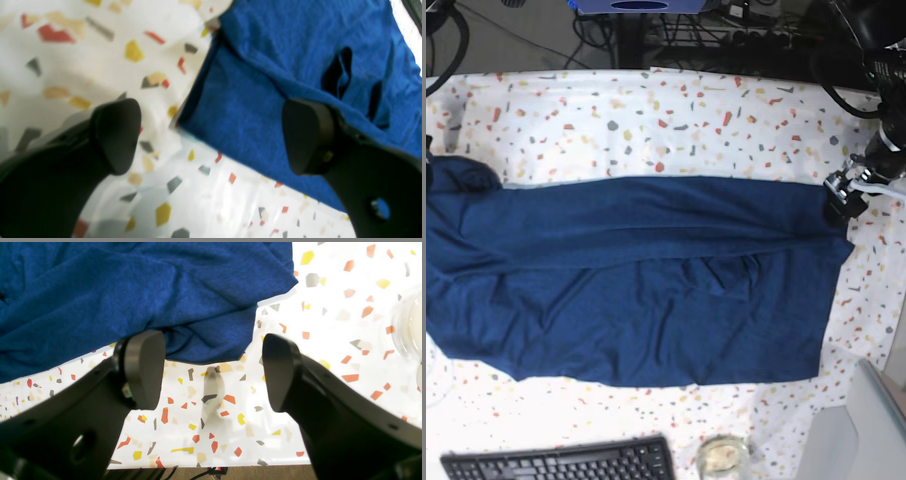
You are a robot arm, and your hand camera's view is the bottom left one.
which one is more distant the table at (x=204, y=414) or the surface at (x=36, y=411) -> table at (x=204, y=414)
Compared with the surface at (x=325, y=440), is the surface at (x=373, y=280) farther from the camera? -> Yes
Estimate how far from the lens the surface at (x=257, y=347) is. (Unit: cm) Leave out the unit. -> 19.9
